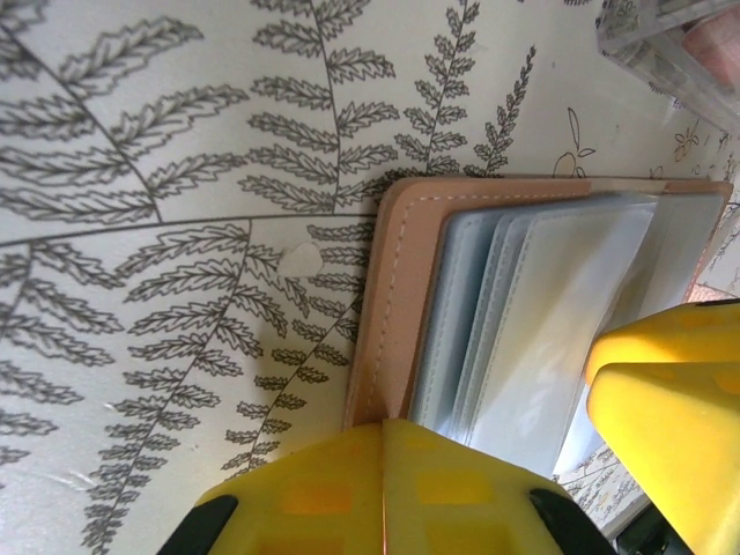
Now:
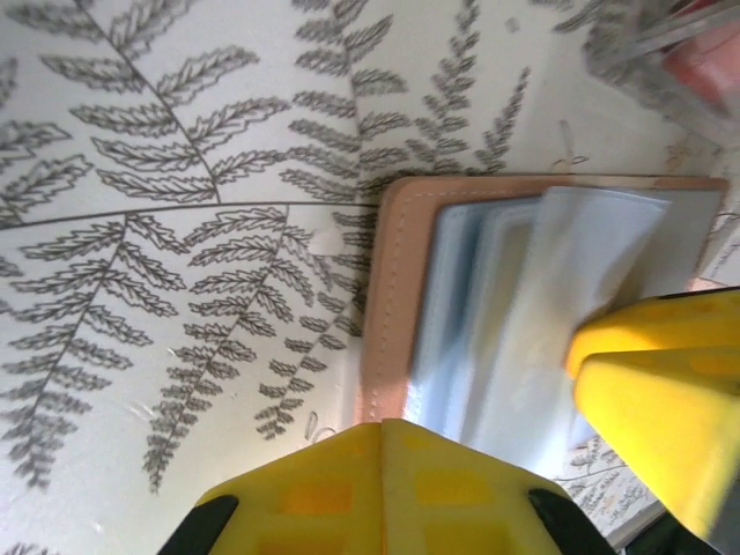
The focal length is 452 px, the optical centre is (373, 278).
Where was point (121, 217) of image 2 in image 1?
[24, 248]
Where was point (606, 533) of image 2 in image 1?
[601, 527]
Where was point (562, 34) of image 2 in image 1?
[573, 6]
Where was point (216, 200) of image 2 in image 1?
[156, 219]
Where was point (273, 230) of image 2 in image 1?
[233, 251]
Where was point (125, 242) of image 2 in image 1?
[32, 279]
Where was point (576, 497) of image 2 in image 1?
[574, 497]
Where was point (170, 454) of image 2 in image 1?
[117, 524]
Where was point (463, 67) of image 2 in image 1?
[460, 46]
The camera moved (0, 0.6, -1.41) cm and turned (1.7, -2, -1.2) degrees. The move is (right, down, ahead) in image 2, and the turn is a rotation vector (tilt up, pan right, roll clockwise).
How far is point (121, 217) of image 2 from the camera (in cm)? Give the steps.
In image 1: (24, 248)
Lens distortion: small
With the camera's turn undone = (24, 248) rotated by (-1.7, 2, 1.2) degrees = (50, 255)
Disparity in x = 50 - 121 = -71 px
Pixels from centre = 50 - 373 = -323 px
Depth = (focal length × move right - pixels from centre × move ahead) / disparity = (452 × 0 - (-323) × (-1.41)) / (-71) = (0 - 455.43) / (-71) = -455.43 / (-71) = 6.4 cm
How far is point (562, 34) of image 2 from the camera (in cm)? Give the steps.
In image 1: (573, 6)
Lens distortion: small
With the camera's turn undone = (573, 6) rotated by (-1.7, 2, 1.2) degrees = (594, 24)
Disparity in x = 594 - 562 = 32 px
Pixels from centre = 594 - 373 = 221 px
Depth = (focal length × move right - pixels from centre × move ahead) / disparity = (452 × 0 - 221 × (-1.41)) / 32 = (0 - (-311.61)) / 32 = 311.61 / 32 = 9.7 cm
